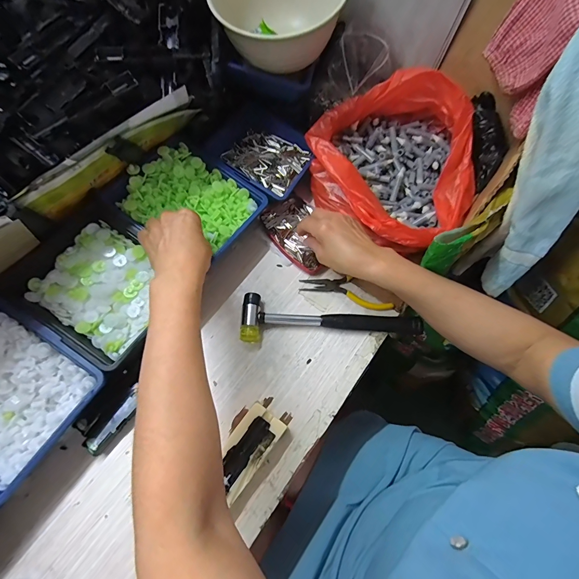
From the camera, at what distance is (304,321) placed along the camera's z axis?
422 millimetres

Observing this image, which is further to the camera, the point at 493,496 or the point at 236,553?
the point at 493,496

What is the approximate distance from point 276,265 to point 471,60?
38.3 centimetres

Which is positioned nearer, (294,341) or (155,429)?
(155,429)

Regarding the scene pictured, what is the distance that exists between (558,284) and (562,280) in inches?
0.40

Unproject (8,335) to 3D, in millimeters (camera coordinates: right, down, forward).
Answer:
(-301, 49, 347)

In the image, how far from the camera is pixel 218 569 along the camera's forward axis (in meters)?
0.177

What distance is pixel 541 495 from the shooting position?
0.767 feet

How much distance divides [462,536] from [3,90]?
574 mm

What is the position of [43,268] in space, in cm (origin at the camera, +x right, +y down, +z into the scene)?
(-29.4, -2.5, 38.7)

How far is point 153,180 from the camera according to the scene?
427mm

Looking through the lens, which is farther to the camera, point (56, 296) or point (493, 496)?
point (56, 296)

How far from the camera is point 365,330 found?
0.426m

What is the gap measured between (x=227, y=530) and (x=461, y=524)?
178 mm

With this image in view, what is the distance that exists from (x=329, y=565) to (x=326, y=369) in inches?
9.91

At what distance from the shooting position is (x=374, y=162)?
1.620ft

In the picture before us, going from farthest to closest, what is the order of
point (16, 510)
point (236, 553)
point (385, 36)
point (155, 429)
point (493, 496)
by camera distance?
point (385, 36) > point (16, 510) > point (493, 496) > point (155, 429) > point (236, 553)

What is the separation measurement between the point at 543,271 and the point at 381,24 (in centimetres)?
42.6

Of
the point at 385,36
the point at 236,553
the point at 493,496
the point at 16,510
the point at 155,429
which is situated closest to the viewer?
the point at 236,553

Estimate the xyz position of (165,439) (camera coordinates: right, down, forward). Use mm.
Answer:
(-83, 100, 215)

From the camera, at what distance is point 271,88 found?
17.93 inches

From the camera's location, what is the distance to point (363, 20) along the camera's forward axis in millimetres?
475

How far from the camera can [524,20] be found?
0.356m
